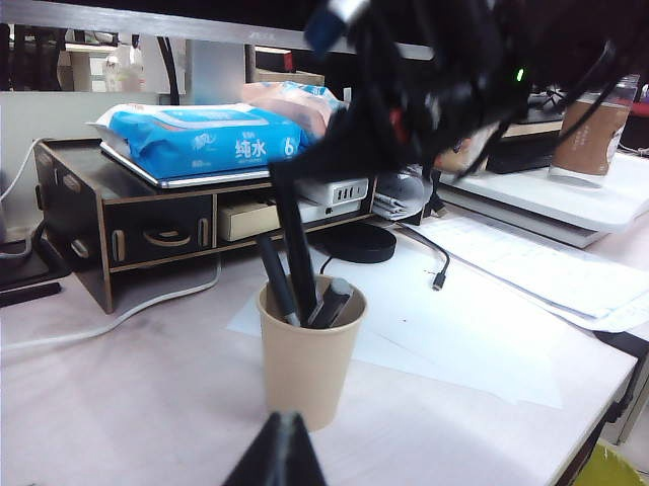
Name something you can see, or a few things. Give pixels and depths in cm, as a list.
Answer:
- marker [294, 238]: 30.6 cm
- cup [308, 348]: 29.1 cm

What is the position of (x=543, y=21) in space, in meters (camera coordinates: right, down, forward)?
(0.136, -0.144, 0.300)

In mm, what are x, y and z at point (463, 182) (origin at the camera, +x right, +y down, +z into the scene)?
(229, -108, 807)

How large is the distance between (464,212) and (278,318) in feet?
1.934

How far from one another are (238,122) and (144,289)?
0.198m

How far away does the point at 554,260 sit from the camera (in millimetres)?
654

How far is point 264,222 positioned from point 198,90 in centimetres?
19.3

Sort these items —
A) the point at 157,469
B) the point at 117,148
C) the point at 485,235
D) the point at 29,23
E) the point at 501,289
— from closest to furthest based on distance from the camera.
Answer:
the point at 157,469, the point at 29,23, the point at 117,148, the point at 501,289, the point at 485,235

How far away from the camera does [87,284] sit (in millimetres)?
452

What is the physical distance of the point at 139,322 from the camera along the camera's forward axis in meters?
0.418

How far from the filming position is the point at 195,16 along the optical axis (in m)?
0.447

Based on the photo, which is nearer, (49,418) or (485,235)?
(49,418)

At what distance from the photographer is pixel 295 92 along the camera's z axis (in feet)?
1.931

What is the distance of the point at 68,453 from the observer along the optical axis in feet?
0.935

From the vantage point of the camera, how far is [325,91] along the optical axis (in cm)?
61.0

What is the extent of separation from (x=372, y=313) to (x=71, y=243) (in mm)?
310

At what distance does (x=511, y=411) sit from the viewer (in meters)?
0.364

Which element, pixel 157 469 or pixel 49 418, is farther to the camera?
pixel 49 418
